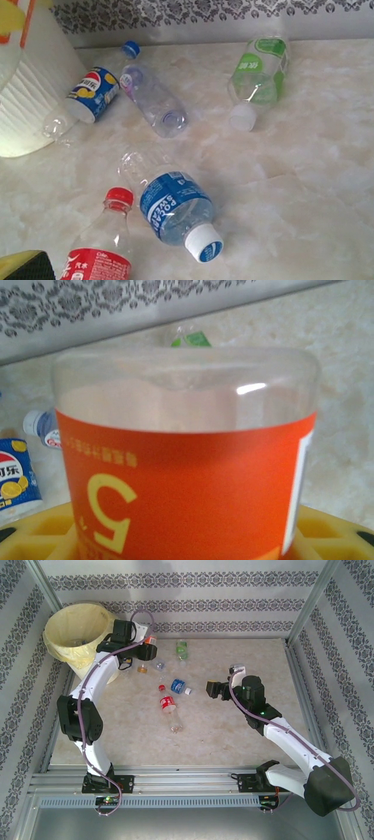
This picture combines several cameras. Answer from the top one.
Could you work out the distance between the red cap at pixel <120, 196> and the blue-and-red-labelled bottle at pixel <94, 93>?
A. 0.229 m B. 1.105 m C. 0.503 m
A.
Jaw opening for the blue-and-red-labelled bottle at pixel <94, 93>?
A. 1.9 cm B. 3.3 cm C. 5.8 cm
C.
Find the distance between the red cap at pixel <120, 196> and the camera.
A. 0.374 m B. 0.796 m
A.
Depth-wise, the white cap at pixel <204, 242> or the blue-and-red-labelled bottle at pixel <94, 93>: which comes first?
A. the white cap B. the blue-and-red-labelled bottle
A.
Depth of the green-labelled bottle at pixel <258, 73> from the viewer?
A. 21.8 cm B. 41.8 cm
B.
